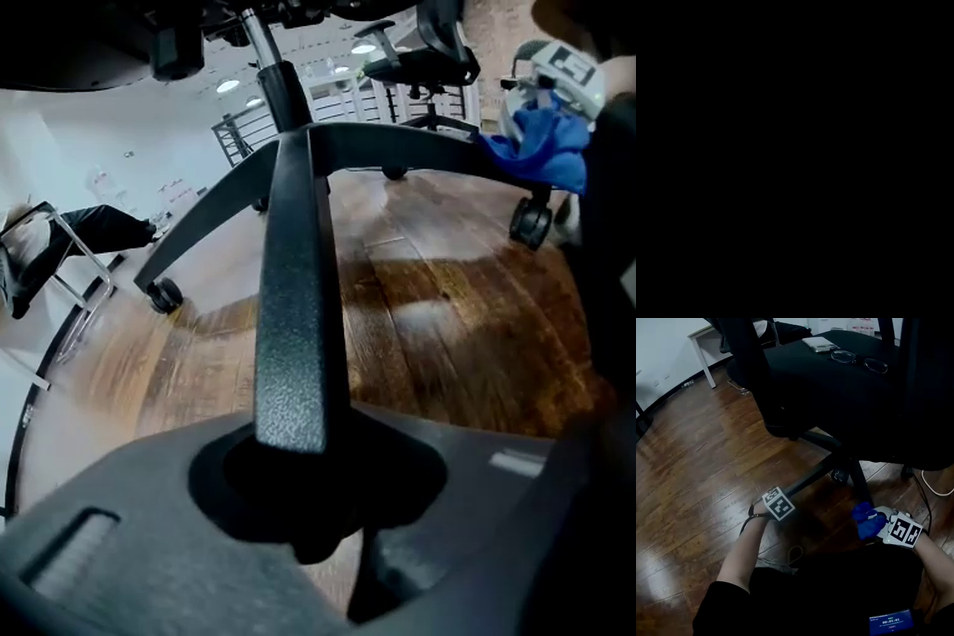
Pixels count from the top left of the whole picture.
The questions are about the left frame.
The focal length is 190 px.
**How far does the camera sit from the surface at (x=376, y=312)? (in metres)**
0.187 m

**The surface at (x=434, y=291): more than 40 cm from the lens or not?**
nope

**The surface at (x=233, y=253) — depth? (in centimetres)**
37.2 cm

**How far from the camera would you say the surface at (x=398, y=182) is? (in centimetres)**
38.7 cm

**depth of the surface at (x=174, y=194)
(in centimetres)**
237.5 cm

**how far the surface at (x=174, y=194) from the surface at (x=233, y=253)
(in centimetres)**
361.7 cm

